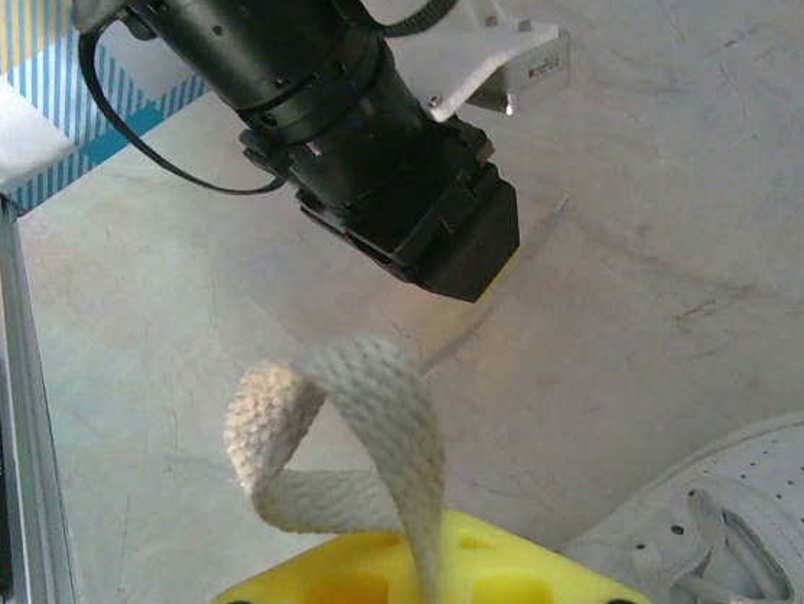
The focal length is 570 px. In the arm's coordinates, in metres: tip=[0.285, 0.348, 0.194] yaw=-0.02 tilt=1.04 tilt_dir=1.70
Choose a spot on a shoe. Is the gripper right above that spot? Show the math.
Shoe: at (755, 544)
Going straight down, the gripper lands at: (429, 542)
Error right in the image ≈ 0.076 m
Error up in the image ≈ 0.016 m
Image right, in the arm's axes = (cos(yaw), sin(yaw)) = (cos(-0.02), sin(-0.02)) = (1.000, -0.020)
Image up, in the arm's axes = (-sin(yaw), cos(yaw)) = (0.020, 1.000)
Move = error right × image right + error up × image up = 0.076 × (1.000, -0.020) + 0.016 × (0.020, 1.000) = (0.076, 0.014) m
New position = tip + move = (0.285, 0.348) + (0.076, 0.014) = (0.361, 0.362) m
Length of the move = √(0.076² + 0.014²) = 0.077 m
Lined up (within 0.02 m)? 0.077 ≥ 0.02, so no
